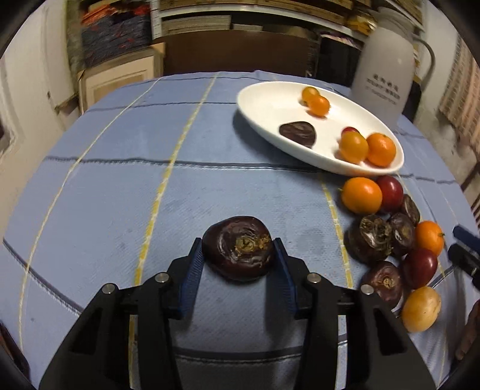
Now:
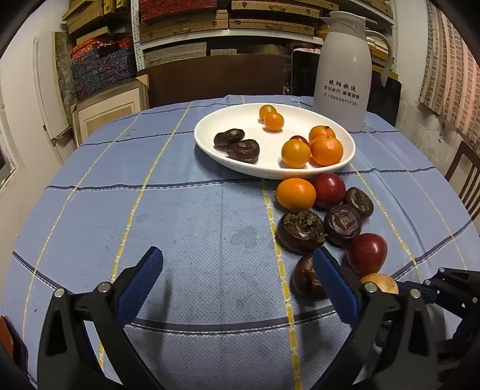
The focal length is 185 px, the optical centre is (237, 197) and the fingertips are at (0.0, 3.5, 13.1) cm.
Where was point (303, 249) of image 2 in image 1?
[370, 259]
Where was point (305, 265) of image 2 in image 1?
[377, 278]
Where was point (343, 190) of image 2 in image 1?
[402, 197]
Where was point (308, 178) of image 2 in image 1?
[373, 179]
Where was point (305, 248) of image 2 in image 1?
[373, 259]
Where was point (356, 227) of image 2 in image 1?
[411, 239]
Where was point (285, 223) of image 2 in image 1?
[362, 228]
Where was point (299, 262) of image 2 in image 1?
[368, 272]
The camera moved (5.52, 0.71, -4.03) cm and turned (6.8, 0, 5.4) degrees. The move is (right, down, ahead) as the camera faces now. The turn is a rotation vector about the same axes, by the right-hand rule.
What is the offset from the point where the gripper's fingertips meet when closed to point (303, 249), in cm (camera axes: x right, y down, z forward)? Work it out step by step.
Match in image 1: (370, 259)
Lens distortion: too large to triangulate
Depth ≈ 14.2 cm
Right of the camera ≈ 5.5 cm
Down from the camera ≈ 4.3 cm
Offset = (right, down, depth) - fingertips = (5.5, 4.3, 14.2) - (0.0, 3.5, 13.1) = (5.5, 0.8, 1.1) cm
Between the fingers? no
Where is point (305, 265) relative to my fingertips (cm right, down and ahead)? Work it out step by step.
Match in image 1: (377, 278)
Lens distortion: too large to triangulate
Depth ≈ 12.8 cm
Right of the camera ≈ 5.2 cm
Down from the camera ≈ 5.2 cm
Offset = (right, down, depth) - fingertips = (5.2, 5.2, 12.8) - (0.0, 3.5, 13.1) = (5.2, 1.7, -0.3) cm
Between the fingers? no
